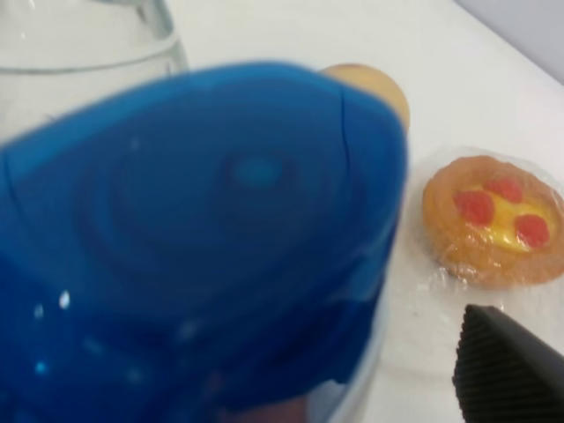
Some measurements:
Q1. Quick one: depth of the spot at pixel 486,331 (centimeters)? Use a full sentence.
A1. The spot at pixel 486,331 has a depth from the camera of 10.6 cm.

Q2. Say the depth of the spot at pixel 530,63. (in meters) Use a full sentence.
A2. Looking through the camera, the spot at pixel 530,63 is about 0.404 m away.

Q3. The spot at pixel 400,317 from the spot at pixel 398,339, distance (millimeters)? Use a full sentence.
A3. The estimated distance from the spot at pixel 398,339 to the spot at pixel 400,317 is 11 mm.

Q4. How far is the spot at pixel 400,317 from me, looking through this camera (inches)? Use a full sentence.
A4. In this image, the depth of the spot at pixel 400,317 is roughly 9.3 in.

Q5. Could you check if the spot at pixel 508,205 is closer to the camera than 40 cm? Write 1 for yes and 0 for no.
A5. 1

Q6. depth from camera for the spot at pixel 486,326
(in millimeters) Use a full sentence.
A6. From where the picture was taken, the spot at pixel 486,326 is about 106 mm away.

